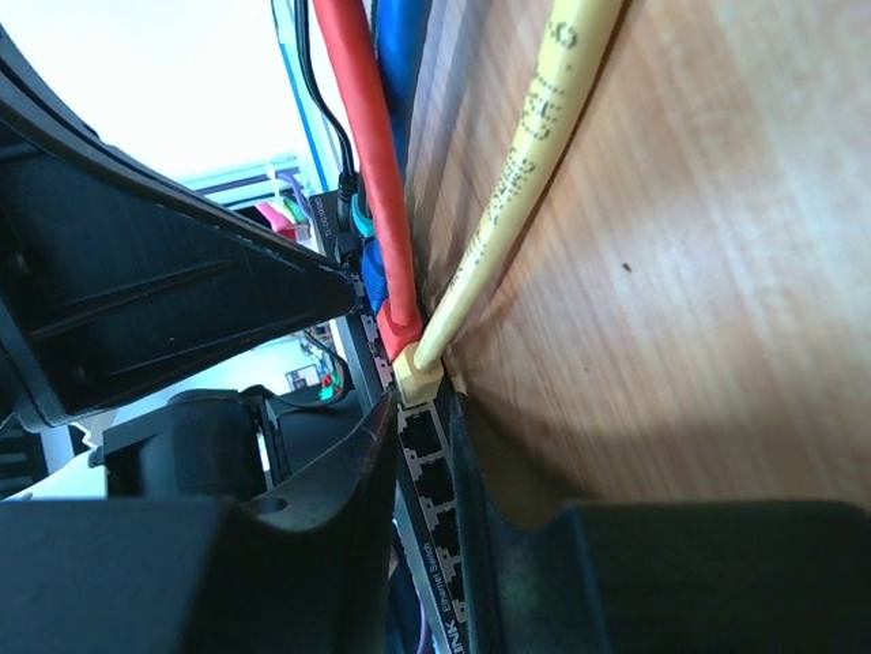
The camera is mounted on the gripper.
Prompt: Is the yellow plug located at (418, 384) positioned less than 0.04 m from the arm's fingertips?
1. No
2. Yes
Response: 2

